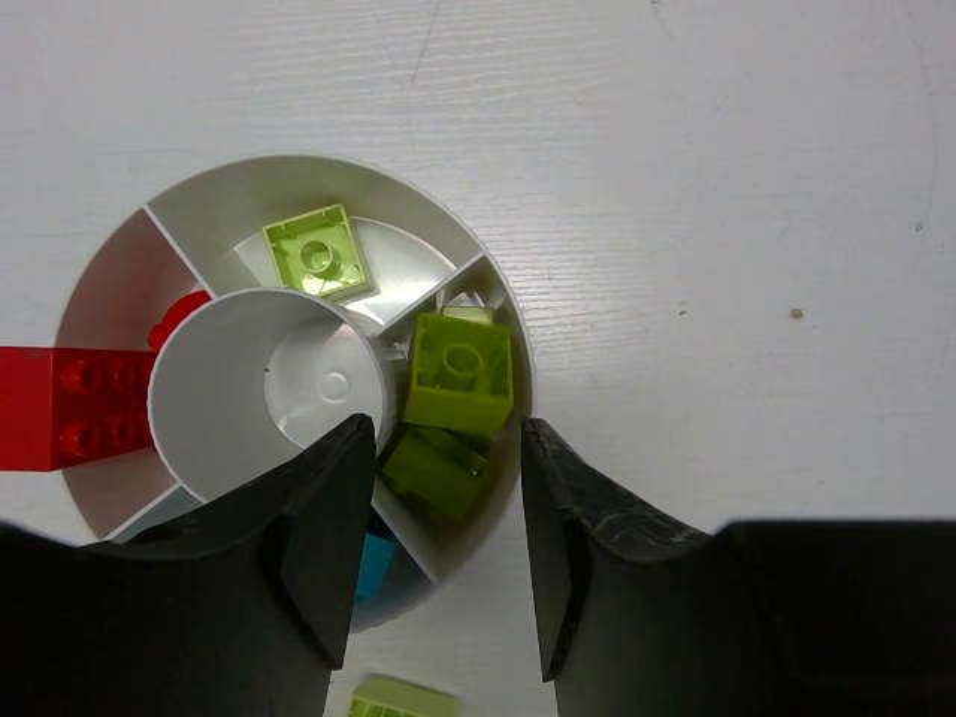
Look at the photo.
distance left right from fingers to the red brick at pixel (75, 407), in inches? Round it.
4 inches to the left.
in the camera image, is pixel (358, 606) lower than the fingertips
Yes.
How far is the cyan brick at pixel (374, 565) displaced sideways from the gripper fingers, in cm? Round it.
2 centimetres to the left.
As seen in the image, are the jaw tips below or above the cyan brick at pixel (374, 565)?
Above.
